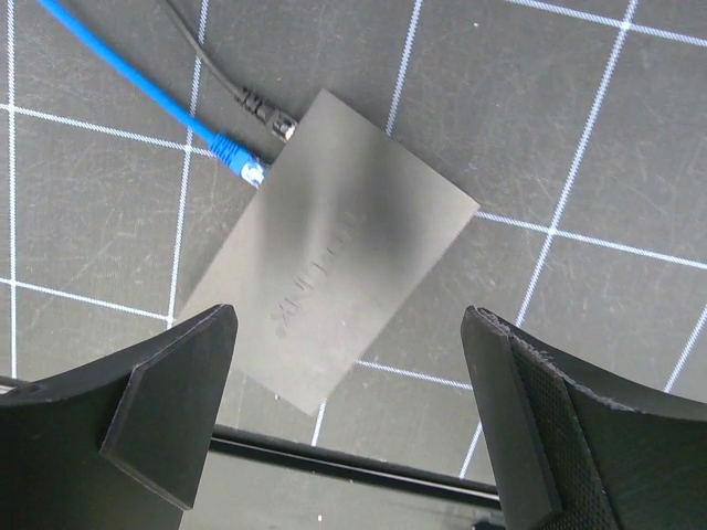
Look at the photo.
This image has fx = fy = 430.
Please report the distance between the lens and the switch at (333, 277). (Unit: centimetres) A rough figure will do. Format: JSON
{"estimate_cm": 24}

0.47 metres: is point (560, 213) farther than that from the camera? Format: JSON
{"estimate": false}

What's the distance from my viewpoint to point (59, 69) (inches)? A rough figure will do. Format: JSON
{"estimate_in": 9}

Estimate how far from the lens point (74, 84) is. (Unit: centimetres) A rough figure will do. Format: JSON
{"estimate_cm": 24}

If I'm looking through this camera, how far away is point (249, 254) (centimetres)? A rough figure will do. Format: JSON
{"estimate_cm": 24}

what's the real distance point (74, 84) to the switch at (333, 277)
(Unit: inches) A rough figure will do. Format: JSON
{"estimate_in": 7}

